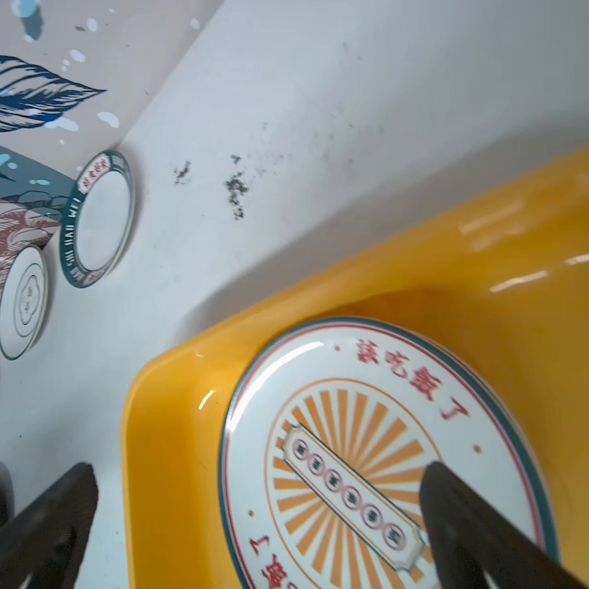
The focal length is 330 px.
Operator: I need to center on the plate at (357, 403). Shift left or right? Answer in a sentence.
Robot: In this image, the plate at (357, 403) sits on the gripper's right.
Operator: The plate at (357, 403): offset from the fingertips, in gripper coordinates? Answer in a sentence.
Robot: The fingertips will meet the plate at (357, 403) after a gripper-frame move of 0.059m to the right, 0.055m down and 0.082m forward.
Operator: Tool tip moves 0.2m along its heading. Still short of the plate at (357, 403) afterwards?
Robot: no
